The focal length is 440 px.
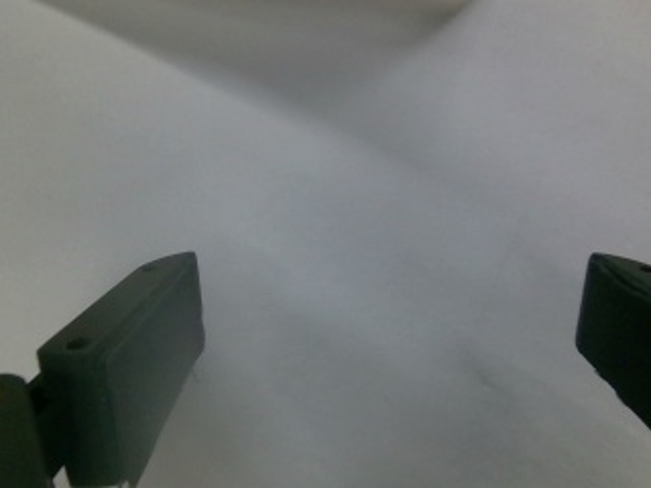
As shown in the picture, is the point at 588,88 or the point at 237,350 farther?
the point at 588,88

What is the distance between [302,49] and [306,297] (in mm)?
109

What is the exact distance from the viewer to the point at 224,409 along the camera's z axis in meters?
0.123

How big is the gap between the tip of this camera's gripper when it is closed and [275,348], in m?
0.042

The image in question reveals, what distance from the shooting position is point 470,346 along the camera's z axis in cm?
13.4

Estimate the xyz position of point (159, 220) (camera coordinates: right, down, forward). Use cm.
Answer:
(-5.4, -0.8, 14.8)

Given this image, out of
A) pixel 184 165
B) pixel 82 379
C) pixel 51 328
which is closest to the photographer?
pixel 82 379

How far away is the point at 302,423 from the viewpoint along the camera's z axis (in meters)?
0.123

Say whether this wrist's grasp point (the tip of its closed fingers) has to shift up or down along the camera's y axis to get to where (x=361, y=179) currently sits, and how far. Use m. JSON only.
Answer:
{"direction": "up", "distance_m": 0.032}

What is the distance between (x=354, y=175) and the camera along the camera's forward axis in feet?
0.527

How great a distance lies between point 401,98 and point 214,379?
12.8 cm

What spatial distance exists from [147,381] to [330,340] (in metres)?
0.066

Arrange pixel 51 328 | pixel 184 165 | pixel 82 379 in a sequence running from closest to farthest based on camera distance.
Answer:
pixel 82 379, pixel 51 328, pixel 184 165

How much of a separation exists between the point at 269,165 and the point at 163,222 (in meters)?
0.041

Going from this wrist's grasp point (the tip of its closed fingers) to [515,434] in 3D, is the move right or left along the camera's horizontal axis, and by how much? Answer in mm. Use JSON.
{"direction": "right", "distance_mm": 40}

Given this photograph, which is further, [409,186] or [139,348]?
[409,186]

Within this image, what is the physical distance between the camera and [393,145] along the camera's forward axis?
6.61 inches

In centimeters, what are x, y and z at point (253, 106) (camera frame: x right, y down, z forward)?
(-2.7, -5.3, 17.1)

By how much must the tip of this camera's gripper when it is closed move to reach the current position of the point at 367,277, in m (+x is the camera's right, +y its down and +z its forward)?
(-0.001, 0.002, 0.032)

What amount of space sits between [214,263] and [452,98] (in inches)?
4.60

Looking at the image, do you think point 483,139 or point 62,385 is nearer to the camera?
point 62,385

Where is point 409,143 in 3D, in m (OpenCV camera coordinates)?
(0.033, -0.039, 0.169)

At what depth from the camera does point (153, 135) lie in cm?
16.3

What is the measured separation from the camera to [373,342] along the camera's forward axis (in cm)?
13.4

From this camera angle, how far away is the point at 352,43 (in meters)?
0.189

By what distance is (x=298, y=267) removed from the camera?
144mm

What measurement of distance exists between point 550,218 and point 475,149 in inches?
1.52
